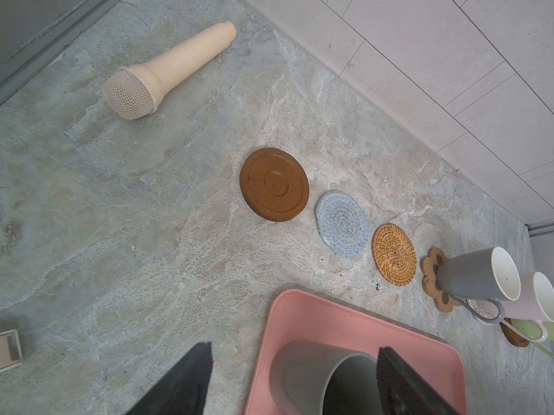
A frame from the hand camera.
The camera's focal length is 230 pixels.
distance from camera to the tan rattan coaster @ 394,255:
42.3 centimeters
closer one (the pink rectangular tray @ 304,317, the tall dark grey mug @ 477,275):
The pink rectangular tray
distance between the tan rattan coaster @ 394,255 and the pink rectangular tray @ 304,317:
21.0 centimeters
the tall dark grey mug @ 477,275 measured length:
13.4 centimeters
